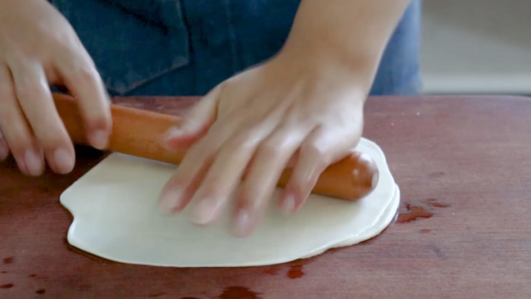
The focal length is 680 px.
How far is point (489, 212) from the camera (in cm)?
55.6
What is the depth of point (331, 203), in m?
0.561
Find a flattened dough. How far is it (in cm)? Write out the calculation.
Pixel: (183, 242)
Opposite edges: (74, 218), (390, 221)
Size in the image = √((390 - 74)² + (221 - 218)²) = 316 px
True size ≈ 25.0 cm
Depth = focal length × true size / size in the image = 680 × 25.0 / 316 = 53.8 cm
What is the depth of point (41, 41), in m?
0.611
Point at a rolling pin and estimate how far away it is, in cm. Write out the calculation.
Pixel: (151, 148)
Opposite edges: (58, 112), (374, 186)
Size in the image = √((374 - 58)² + (186 - 112)²) = 325 px
True size ≈ 28.0 cm
Depth = focal length × true size / size in the image = 680 × 28.0 / 325 = 58.6 cm
